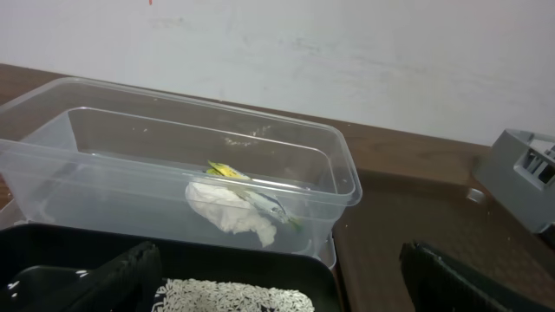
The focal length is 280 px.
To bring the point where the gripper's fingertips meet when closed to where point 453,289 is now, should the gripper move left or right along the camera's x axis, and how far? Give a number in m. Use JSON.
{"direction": "right", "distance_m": 0.044}

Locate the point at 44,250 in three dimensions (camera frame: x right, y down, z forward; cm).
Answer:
(-19.1, 7.7, 22.6)

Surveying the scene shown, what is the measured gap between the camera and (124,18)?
50.6 cm

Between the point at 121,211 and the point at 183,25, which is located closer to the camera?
the point at 121,211

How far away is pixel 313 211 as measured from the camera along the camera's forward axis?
0.248m

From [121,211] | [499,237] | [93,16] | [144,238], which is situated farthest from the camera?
[93,16]

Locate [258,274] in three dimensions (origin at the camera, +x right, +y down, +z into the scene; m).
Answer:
(-0.019, 0.105, 0.251)

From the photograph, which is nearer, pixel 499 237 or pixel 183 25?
pixel 499 237

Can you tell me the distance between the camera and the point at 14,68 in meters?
0.531

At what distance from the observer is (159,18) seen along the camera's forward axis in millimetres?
509

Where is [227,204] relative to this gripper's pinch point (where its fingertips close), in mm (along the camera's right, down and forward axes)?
(-44, 7, 148)

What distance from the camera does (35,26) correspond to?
0.507 metres

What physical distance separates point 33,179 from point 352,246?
1.021ft

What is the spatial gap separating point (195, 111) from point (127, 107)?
7.8 centimetres

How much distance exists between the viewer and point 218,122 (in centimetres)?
33.4

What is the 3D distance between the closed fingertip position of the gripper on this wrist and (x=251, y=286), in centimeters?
18.1

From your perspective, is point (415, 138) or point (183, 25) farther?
point (415, 138)

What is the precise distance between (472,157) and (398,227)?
1.225 feet

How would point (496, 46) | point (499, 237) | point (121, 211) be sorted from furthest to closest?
point (496, 46) → point (499, 237) → point (121, 211)

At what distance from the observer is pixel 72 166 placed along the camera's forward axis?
0.217 metres

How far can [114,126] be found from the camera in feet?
1.100

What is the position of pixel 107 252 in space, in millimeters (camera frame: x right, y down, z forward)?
(-142, 80, 231)

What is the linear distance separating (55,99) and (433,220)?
48.0cm

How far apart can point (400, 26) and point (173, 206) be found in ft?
1.715

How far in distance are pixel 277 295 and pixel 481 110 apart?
0.641m

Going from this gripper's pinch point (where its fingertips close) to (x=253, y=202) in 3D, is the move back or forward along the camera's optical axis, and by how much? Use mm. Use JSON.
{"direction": "forward", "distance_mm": 146}

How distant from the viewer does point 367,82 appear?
58.9 cm
